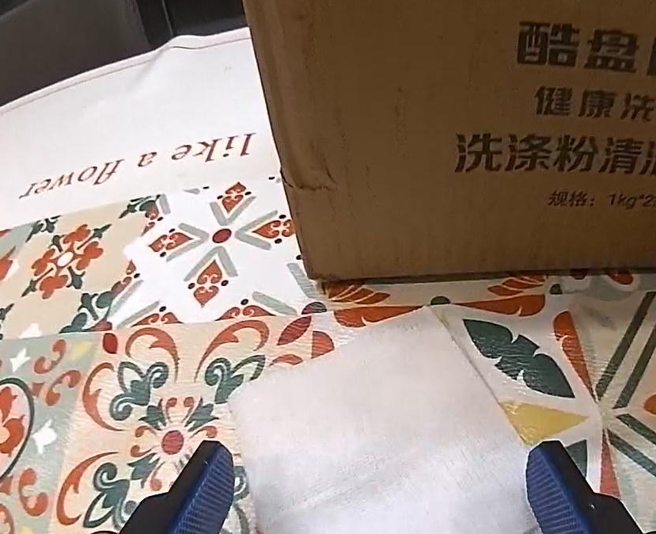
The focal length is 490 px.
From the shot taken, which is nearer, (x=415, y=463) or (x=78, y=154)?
(x=415, y=463)

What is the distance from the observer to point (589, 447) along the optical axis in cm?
11.9

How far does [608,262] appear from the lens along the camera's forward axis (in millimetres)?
155

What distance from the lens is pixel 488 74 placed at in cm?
11.2

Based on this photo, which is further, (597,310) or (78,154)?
(78,154)

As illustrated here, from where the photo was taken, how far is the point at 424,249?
159 millimetres

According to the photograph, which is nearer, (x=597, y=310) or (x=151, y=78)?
(x=597, y=310)

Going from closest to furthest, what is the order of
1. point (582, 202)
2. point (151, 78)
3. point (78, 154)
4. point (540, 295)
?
point (582, 202), point (540, 295), point (78, 154), point (151, 78)

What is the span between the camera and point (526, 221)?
14.5cm

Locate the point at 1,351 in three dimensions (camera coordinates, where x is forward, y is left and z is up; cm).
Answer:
(18.8, 15.4, -3.4)

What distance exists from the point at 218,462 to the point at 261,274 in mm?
94

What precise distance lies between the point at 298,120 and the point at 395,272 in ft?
0.22

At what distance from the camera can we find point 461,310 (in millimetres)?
162

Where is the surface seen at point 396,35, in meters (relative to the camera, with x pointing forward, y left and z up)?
(0.108, -0.015, 0.056)

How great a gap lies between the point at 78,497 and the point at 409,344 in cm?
12.2

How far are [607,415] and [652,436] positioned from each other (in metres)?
0.02

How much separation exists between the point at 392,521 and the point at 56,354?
0.494 ft

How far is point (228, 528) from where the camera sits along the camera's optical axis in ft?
0.40

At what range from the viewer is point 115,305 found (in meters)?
0.19

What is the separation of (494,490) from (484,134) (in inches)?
3.76

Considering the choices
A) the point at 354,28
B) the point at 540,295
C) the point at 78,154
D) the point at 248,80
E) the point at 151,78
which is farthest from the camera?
the point at 151,78

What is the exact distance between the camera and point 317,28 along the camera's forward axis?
0.11 m

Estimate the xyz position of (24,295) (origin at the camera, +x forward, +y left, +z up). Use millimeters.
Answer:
(213, 154, -10)
